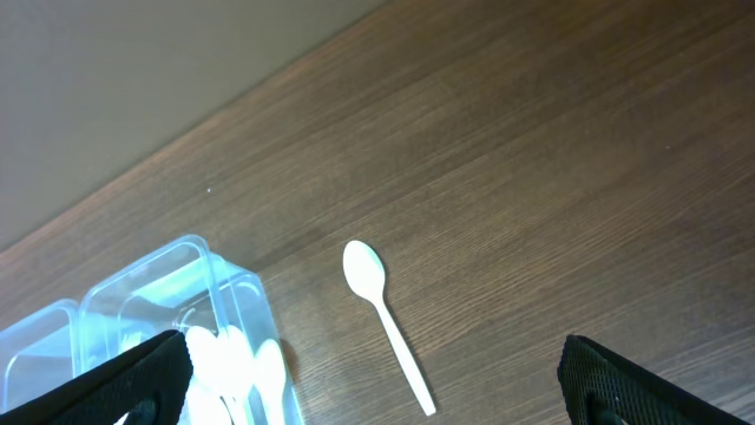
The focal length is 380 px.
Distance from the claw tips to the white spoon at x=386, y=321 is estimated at 26.2 centimeters.
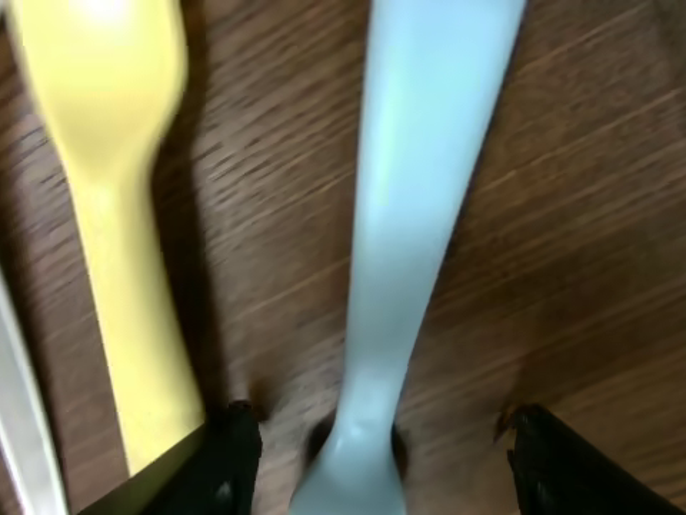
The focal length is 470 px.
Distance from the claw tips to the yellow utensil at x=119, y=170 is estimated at 6.7 centimeters.
